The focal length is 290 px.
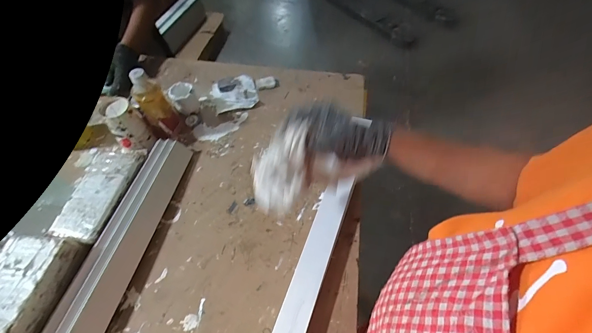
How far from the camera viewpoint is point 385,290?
0.25 m

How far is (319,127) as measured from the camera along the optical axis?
395mm

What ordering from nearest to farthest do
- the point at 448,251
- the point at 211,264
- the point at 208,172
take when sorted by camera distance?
the point at 448,251, the point at 211,264, the point at 208,172

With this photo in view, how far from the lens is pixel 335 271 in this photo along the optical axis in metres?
0.54

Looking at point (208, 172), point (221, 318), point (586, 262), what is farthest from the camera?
point (208, 172)

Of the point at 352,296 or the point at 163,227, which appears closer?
the point at 352,296

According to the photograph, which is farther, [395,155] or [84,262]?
[84,262]

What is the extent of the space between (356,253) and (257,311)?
0.21 m

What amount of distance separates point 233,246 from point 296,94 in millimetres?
453

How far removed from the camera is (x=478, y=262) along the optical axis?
19.6 cm

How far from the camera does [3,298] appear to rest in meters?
0.45

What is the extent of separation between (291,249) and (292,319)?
0.429 feet

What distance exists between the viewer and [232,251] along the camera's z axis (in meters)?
0.57

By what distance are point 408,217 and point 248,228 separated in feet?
4.30

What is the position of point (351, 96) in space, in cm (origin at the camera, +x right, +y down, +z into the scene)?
(18.4, -22.9, 95.5)

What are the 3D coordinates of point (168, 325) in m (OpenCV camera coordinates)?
(-0.222, 0.275, 0.503)

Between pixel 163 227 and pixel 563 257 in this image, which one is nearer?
pixel 563 257

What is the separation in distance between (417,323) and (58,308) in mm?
577

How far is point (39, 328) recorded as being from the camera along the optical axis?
0.46 m

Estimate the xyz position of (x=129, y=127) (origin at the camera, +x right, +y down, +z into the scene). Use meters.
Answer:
(-0.386, -0.092, 0.672)

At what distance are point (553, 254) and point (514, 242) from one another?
0.02 m

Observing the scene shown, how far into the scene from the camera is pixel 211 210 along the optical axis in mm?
631

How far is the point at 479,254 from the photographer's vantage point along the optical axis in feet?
0.65
